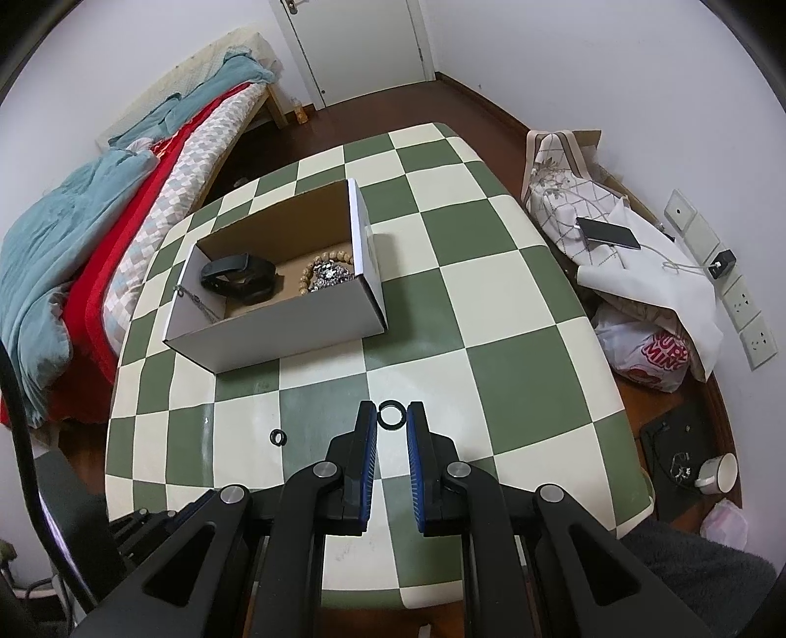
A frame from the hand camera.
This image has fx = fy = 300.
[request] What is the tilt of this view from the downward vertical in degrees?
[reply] 33
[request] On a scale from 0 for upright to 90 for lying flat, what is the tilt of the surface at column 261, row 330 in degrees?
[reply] 2
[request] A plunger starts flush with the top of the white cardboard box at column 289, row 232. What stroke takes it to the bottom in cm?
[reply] 7
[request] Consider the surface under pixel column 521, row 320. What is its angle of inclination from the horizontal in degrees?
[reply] 0
